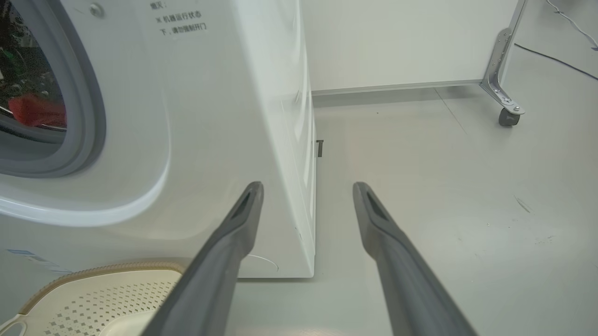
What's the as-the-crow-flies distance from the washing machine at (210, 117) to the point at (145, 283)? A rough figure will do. 33 cm
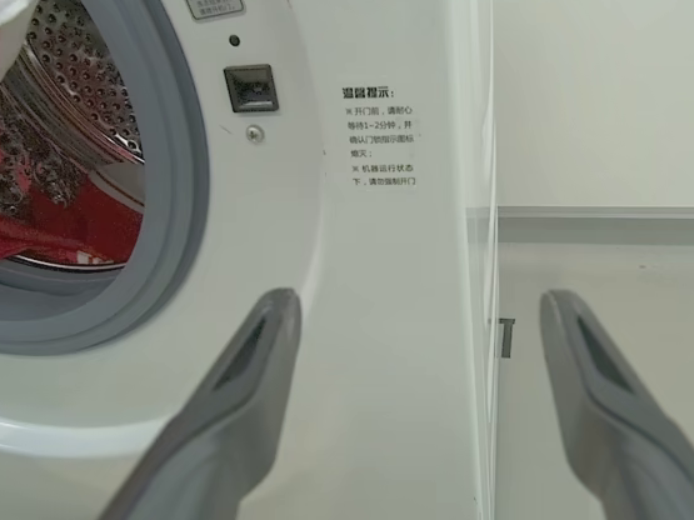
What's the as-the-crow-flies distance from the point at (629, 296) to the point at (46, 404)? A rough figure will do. 74 cm
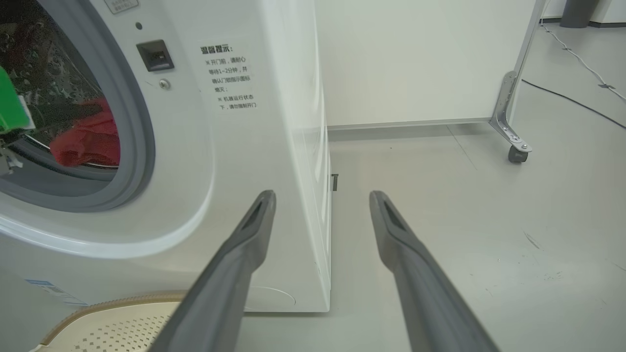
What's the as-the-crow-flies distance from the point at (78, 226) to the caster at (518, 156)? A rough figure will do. 102 cm
